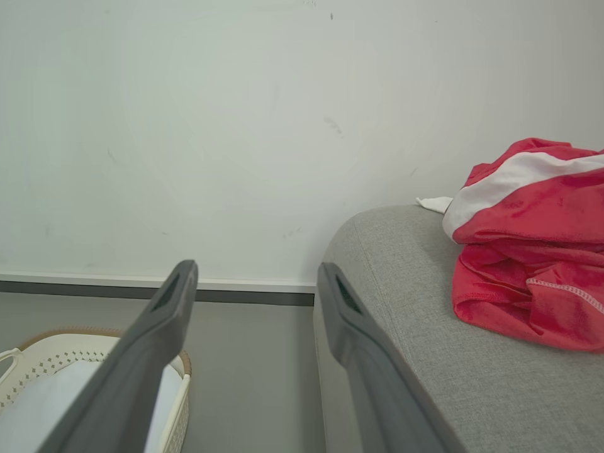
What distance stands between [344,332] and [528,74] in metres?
0.654

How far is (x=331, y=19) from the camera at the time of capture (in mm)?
497

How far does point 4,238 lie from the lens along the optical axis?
0.633m

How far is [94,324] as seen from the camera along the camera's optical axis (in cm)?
64.4

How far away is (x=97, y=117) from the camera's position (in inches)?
21.02

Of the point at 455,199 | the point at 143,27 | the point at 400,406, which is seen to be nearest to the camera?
the point at 400,406

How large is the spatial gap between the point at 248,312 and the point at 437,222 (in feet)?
1.591

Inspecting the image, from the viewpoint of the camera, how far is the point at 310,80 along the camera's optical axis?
535 mm

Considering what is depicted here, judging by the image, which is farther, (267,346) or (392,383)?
(267,346)

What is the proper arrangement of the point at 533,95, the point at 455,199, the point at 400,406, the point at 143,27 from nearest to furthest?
the point at 400,406
the point at 455,199
the point at 143,27
the point at 533,95

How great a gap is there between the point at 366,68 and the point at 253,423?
0.632m

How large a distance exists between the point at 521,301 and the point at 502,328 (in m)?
0.032

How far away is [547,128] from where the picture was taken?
0.594m

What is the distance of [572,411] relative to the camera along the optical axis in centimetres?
20.0

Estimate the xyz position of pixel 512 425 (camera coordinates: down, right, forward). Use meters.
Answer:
(0.128, 0.136, 0.198)

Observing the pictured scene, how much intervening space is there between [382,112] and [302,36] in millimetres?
185

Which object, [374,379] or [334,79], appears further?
[334,79]

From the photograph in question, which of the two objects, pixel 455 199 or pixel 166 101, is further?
pixel 166 101

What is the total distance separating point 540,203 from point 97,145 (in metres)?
0.676

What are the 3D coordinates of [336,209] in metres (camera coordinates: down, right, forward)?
(-0.036, 0.069, 0.649)

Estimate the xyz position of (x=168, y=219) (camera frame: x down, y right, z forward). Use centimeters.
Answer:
(-1.8, -29.2, 63.8)

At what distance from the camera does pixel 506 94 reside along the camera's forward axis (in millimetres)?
563

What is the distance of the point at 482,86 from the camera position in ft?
1.825
